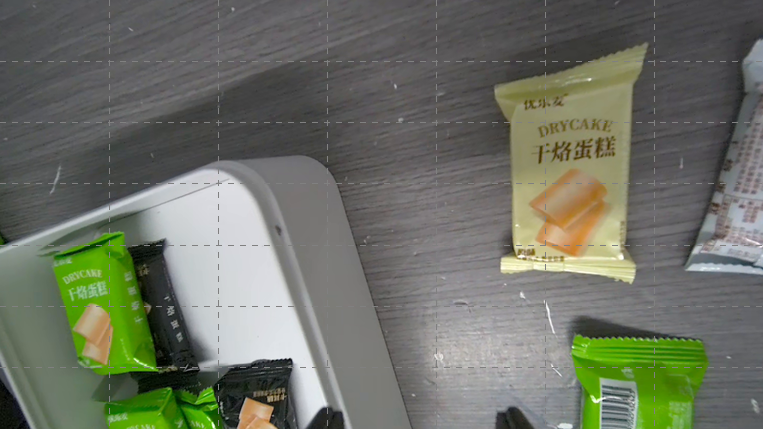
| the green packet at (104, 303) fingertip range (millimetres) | 201 |
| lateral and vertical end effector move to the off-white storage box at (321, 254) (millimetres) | left by 48 / up by 8 |
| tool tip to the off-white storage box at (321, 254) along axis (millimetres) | 67 |
